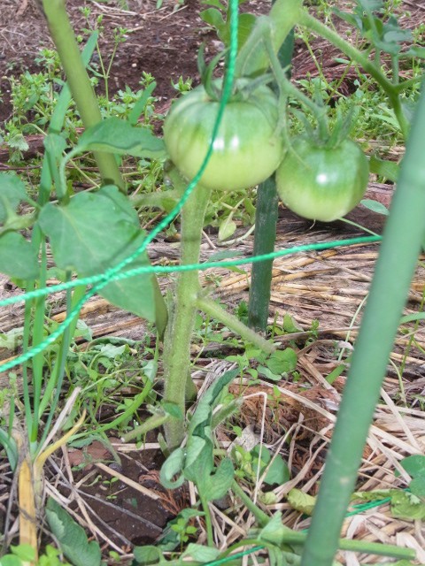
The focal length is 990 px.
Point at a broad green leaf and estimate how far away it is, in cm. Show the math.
Location: (102, 244)
Edges: (70, 202), (153, 318)
Size in pixels = sqrt((153 - 70)^2 + (318 - 202)^2) = 143 px
True size: about 7.6 cm
Distance = focal length * true size / size in pixels = 990 * 7.6 / 143 = 52.6 cm
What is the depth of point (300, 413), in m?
0.81
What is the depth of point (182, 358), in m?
0.70
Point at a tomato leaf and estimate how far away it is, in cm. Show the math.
Location: (121, 140)
Edges: (81, 134), (163, 145)
Size in pixels = sqrt((163 - 81)^2 + (145 - 134)^2) = 83 px
True size: about 4.7 cm
Distance = focal length * true size / size in pixels = 990 * 4.7 / 83 = 56.1 cm
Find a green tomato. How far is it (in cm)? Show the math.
Location: (231, 142)
Edges: (164, 133), (282, 143)
Size in pixels = sqrt((282 - 164)^2 + (143 - 133)^2) = 118 px
True size: about 6.6 cm
Distance = focal length * true size / size in pixels = 990 * 6.6 / 118 = 55.4 cm
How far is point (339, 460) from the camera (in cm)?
49.1
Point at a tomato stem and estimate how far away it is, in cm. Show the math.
Location: (182, 315)
Edges: (169, 447), (198, 185)
Size in pixels = sqrt((198 - 169)^2 + (447 - 185)^2) = 264 px
True size: about 18.2 cm
Distance = focal length * true size / size in pixels = 990 * 18.2 / 264 = 68.2 cm
